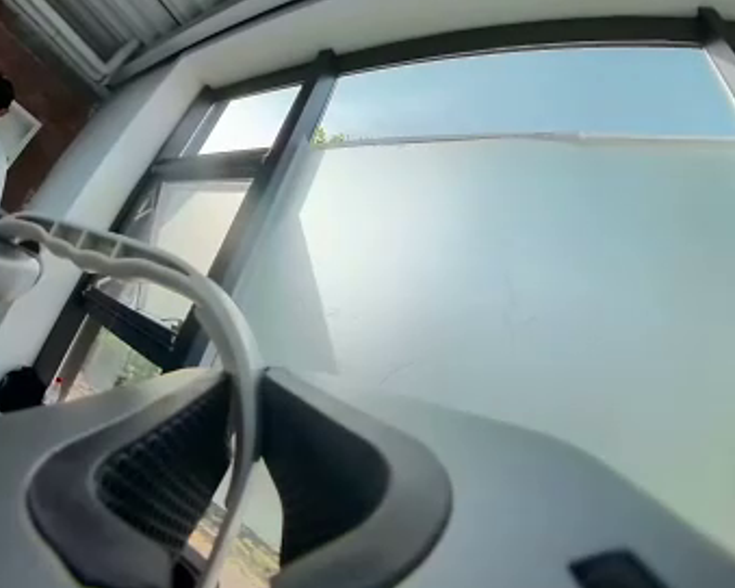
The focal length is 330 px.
**Find the depth of the point at (x=280, y=296). (in centimeters)**
100.9 centimeters

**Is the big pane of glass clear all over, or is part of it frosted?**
Mostly frosted, clear at the top

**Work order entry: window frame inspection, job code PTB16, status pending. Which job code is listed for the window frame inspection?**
The job code listed is PTB16.

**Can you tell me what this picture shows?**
A tilted indoor view of a large dark-framed window, mostly frosted, with a curved grey cable or strap and a grey and black piece of equipment in front of it.

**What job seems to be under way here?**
No particular task is clear, as the camera is just facing a window past some grey equipment.

